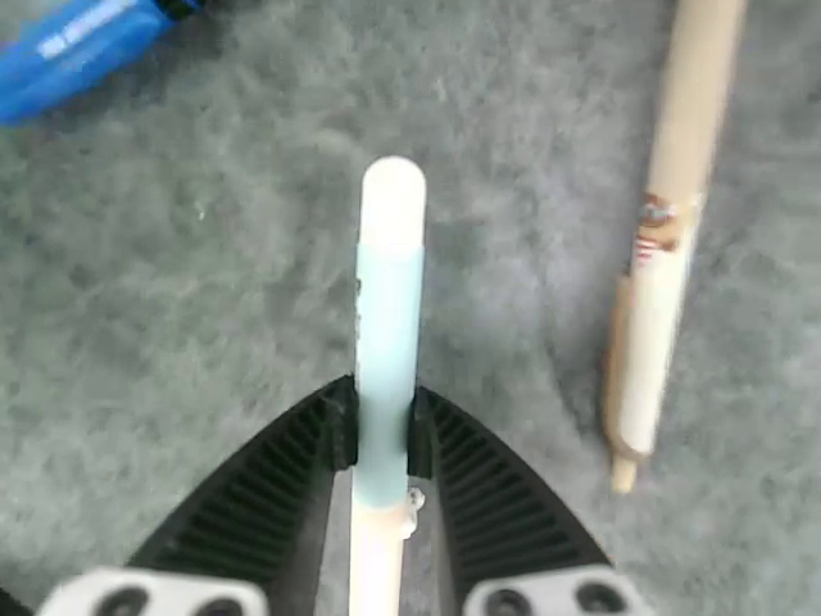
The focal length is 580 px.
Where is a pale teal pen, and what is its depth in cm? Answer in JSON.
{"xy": [391, 225], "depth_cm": 10.9}
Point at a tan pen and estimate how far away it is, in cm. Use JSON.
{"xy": [708, 25], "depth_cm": 10.5}
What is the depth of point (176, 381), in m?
0.14
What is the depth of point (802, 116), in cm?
11.8
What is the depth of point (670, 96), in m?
0.11
